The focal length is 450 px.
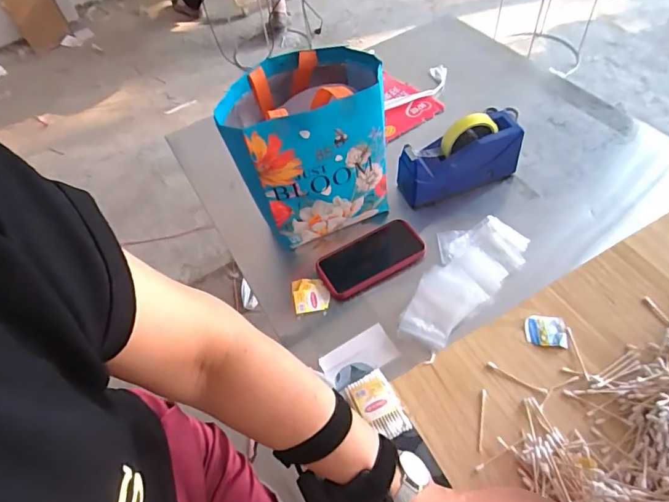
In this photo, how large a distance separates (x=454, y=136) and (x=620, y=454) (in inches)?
19.62

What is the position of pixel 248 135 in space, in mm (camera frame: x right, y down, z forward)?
(-113, -153, 598)

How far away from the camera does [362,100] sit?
0.610 metres

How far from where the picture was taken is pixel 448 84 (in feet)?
3.355

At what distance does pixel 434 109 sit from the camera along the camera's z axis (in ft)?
3.156

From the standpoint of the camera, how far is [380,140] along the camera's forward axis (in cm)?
67.5

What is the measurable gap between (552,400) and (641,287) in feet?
0.726

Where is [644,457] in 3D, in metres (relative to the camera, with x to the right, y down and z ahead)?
(0.321, 0.214, 0.468)

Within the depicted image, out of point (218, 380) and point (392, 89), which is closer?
point (218, 380)

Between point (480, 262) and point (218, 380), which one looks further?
point (480, 262)

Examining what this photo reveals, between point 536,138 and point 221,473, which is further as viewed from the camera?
point 536,138

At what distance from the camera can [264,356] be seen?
1.198 ft

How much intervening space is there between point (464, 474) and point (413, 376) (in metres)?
0.119

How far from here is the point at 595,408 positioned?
516 mm

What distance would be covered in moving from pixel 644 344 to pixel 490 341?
185mm

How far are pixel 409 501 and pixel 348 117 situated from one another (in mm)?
464

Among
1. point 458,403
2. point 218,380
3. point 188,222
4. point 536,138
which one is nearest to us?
point 218,380

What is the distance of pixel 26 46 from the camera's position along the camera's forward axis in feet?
7.603

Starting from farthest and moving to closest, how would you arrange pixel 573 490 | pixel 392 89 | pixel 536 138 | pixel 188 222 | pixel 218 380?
1. pixel 188 222
2. pixel 392 89
3. pixel 536 138
4. pixel 573 490
5. pixel 218 380

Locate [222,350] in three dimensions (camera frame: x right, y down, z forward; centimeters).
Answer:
(-8.7, 7.7, 35.0)

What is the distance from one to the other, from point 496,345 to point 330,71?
479mm

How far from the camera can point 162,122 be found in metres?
1.860

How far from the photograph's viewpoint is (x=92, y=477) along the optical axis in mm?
232
